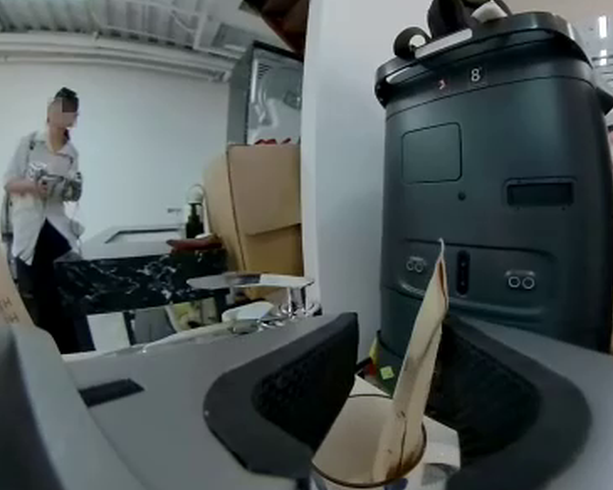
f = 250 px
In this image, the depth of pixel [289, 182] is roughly 80.1 centimetres.
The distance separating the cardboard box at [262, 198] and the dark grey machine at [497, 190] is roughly 62.2 centimetres.
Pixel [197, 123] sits 293.0 centimetres from the camera.
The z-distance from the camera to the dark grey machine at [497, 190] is 35.4 centimetres.
